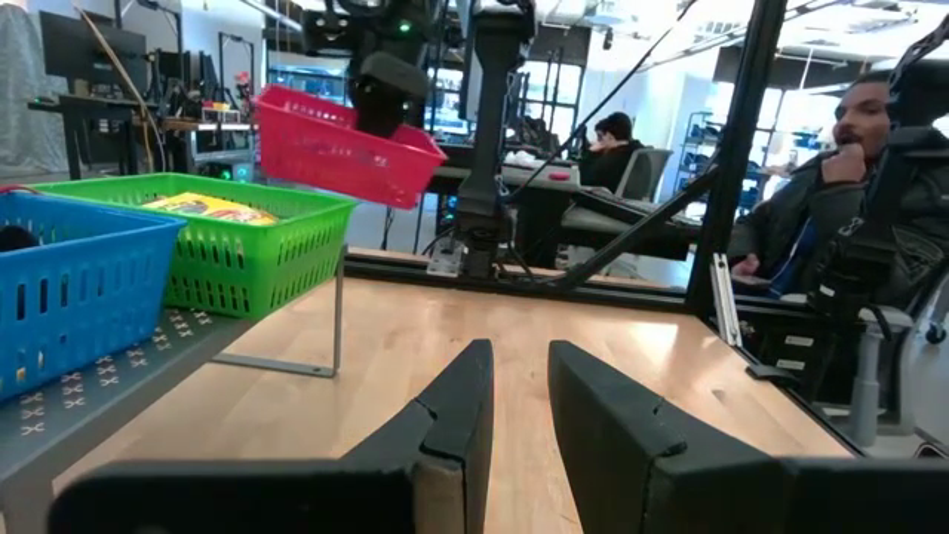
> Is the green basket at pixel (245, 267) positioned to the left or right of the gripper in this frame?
left
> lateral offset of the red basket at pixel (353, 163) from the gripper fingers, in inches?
left: 4.7 inches
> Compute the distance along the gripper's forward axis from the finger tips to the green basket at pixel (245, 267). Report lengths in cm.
approx. 13.8 centimeters
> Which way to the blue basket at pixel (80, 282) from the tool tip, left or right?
left
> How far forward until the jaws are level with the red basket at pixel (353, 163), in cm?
approx. 32.1 centimeters
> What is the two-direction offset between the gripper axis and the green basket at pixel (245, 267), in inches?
left: 5.2 inches and down: 1.1 inches
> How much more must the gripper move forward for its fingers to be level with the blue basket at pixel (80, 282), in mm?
approx. 71 millimeters
